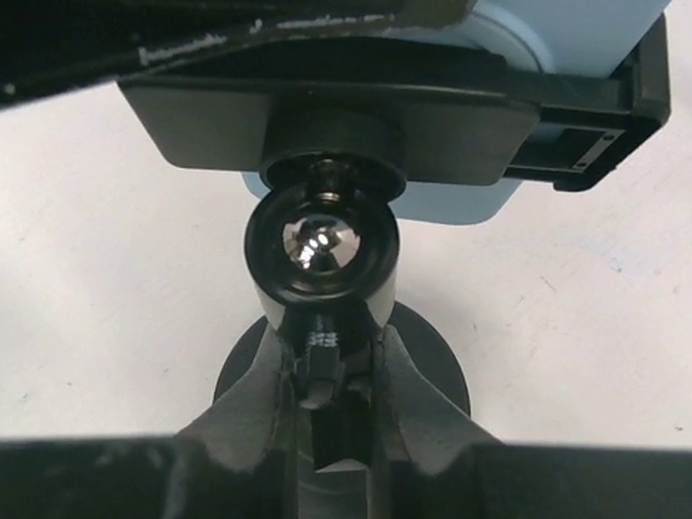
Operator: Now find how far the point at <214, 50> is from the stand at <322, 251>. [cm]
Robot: 4.0 cm
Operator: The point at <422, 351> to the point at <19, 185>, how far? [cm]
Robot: 23.2 cm
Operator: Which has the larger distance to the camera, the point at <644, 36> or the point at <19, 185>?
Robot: the point at <19, 185>
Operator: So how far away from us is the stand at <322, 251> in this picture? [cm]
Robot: 9.8 cm
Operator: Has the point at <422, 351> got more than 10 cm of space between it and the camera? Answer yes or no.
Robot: yes
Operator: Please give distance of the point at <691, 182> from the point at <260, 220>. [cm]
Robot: 28.5 cm
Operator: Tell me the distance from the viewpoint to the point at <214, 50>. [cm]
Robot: 6.6 cm
